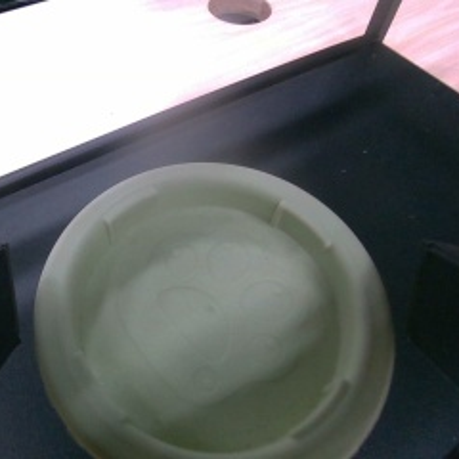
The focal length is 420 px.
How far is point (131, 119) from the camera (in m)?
0.248
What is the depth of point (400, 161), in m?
0.218
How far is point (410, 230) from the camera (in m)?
0.194
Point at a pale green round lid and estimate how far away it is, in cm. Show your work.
Pixel: (213, 329)
Opposite edges: (35, 311), (387, 311)
Apparent size = 387 - 35 = 352 px
True size ≈ 7.9 cm
Distance from the camera = focal length · true size / apparent size = 420 · 7.9 / 352 = 9.4 cm
